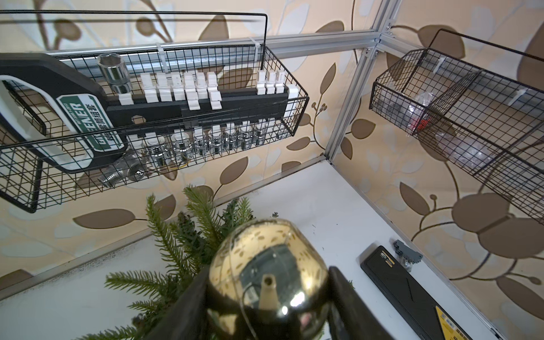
* **depth at point column 488, row 189:** 0.441 meters.
* **dist point column 443, row 255 to point column 110, row 45:** 0.906 meters.
* **point column 126, row 166 depth (from camera):** 0.239 meters.
* **point-to-point distance point column 488, row 189–point column 370, row 114:** 0.340 meters.
* **far object point column 110, row 45 vs point column 361, row 107:** Point column 361, row 107.
* **farther from viewpoint point column 444, row 302 vs point column 443, row 255:** Point column 443, row 255.
